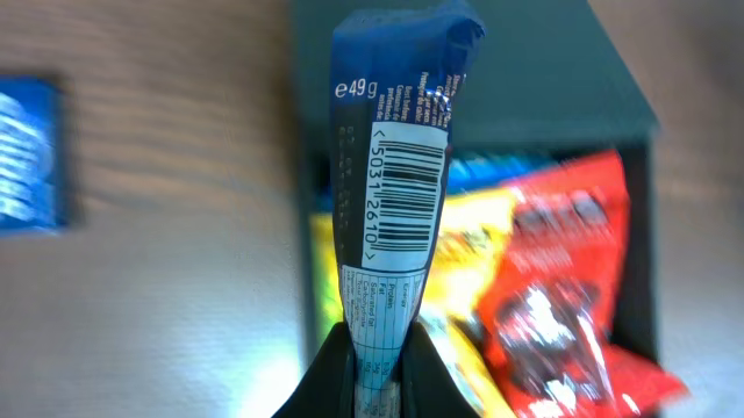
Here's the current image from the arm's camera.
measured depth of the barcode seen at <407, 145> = 3.0 in
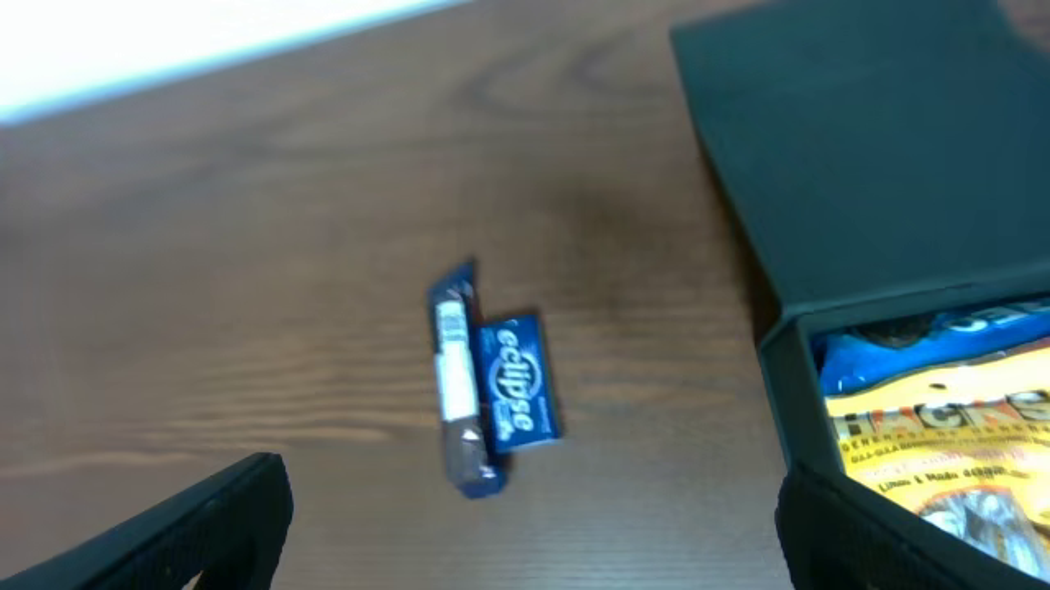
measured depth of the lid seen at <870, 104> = 12.9 in
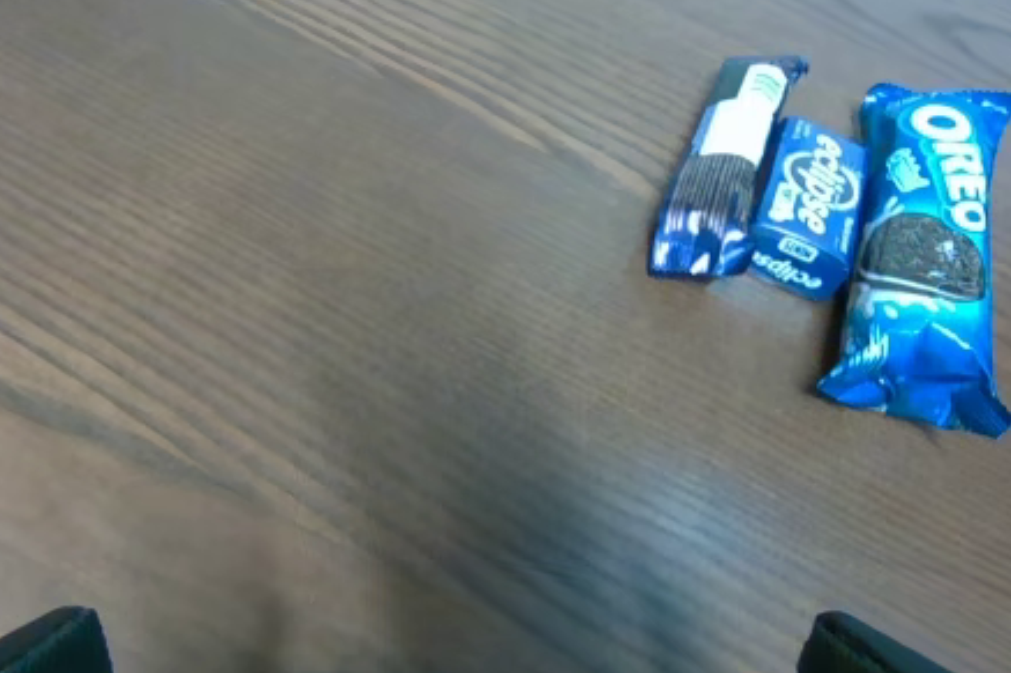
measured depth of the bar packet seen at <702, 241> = 10.2 in
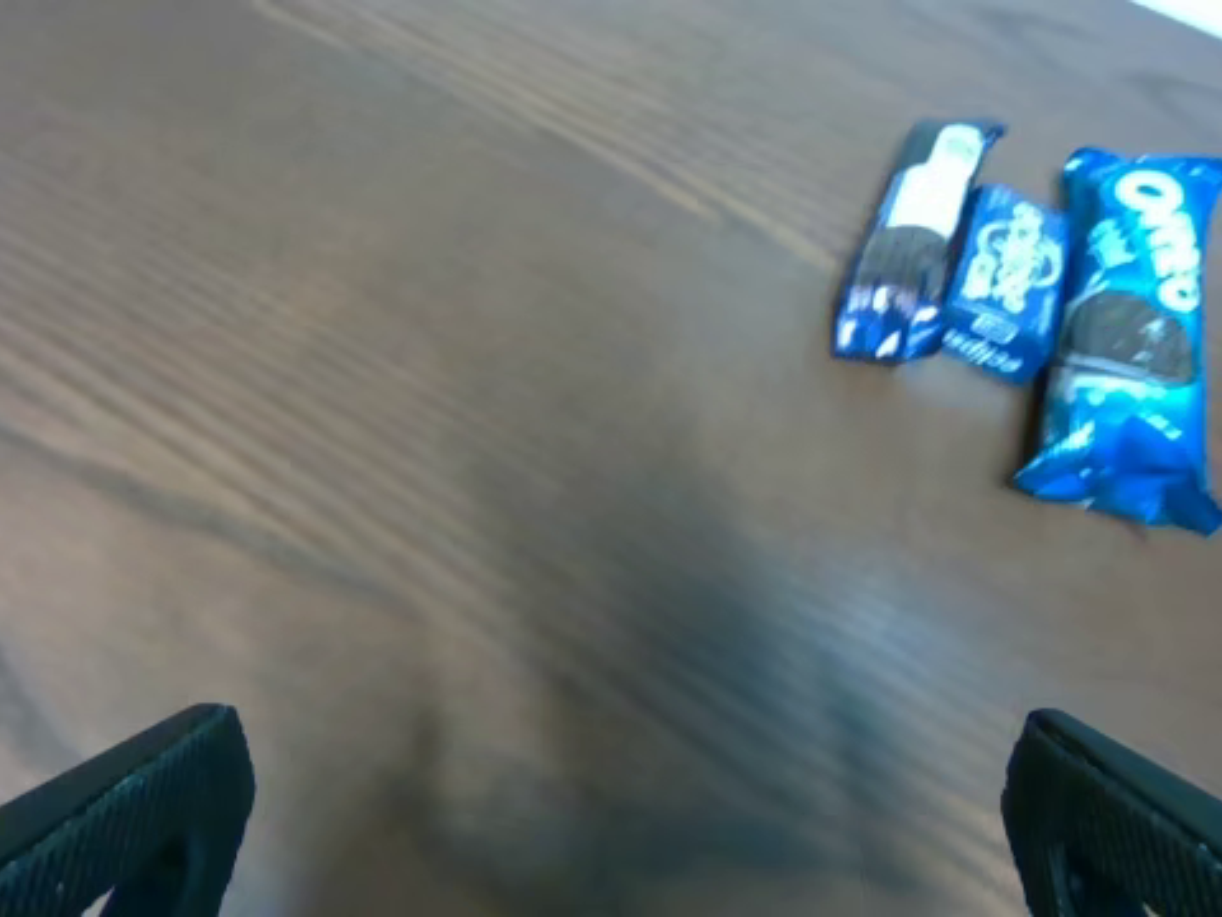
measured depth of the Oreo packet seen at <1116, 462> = 9.2 in
